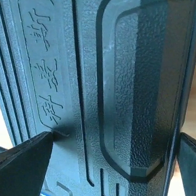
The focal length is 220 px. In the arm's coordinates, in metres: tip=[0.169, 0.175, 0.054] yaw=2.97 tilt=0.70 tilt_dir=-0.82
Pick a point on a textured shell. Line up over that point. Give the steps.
Textured shell: pixel (114, 59)
Spot straight below the gripper: (113, 138)
Error right in the image ~ 0.021 m
Error up in the image ~ 0.061 m
Image right, in the arm's axes = (cos(yaw), sin(yaw)) = (cos(2.97), sin(2.97)) = (-0.985, 0.171)
Image up, in the arm's axes = (-sin(yaw), cos(yaw)) = (-0.171, -0.985)
Move = error right * image right + error up * image up = 0.021 * (-0.985, 0.171) + 0.061 * (-0.171, -0.985) = (-0.031, -0.056) m
Goal = tip + move = (0.169, 0.175) + (-0.031, -0.056) = (0.138, 0.119) m
Length of the move = sqrt((-0.031)**2 + (-0.056)**2) = 0.064 m
Already lined up (within 0.02 m)? 0.064 >= 0.02, so no
